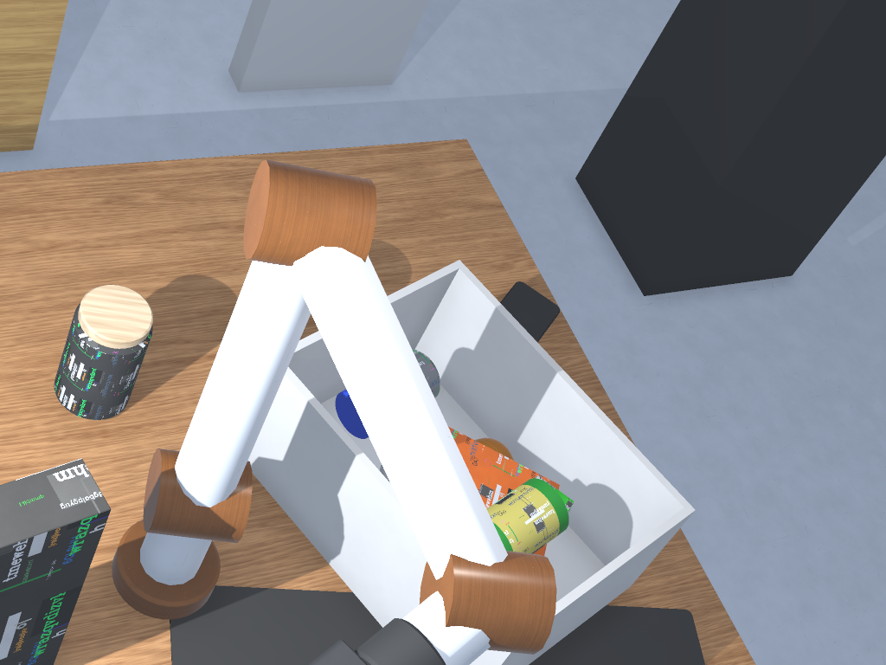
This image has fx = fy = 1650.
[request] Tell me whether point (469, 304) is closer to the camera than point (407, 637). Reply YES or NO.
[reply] NO
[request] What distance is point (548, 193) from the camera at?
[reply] About 3.67 m
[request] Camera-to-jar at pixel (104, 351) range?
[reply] About 1.73 m
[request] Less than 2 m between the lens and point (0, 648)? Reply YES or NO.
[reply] YES
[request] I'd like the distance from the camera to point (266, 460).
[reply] About 1.83 m
